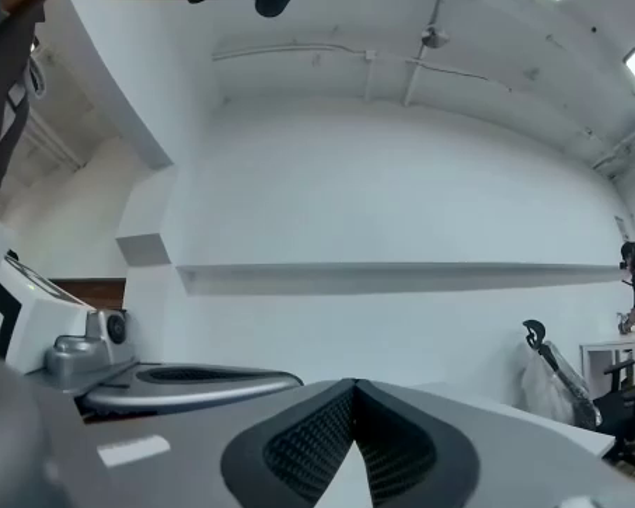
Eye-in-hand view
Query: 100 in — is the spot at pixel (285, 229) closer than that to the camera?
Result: Yes.
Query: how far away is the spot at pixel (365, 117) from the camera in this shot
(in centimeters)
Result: Around 165.0 cm.
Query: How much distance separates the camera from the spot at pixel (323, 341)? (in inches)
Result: The camera is 46.9 in from the spot at pixel (323, 341).
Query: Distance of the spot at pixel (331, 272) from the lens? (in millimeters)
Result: That's 1340 mm.
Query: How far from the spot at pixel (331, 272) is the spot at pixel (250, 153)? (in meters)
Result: roughly 1.074 m
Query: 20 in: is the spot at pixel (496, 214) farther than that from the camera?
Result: Yes.
